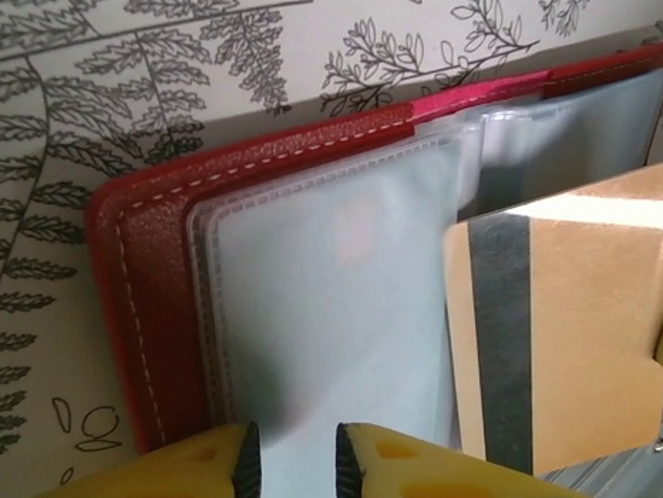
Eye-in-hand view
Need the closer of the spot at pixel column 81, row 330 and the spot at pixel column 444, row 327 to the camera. The spot at pixel column 81, row 330.
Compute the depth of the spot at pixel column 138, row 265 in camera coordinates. 0.070 meters.
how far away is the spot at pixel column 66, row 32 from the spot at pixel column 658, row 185 0.111 meters.
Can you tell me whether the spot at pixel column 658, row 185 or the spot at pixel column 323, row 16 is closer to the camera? The spot at pixel column 323, row 16.
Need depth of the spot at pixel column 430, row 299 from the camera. 0.113 meters.
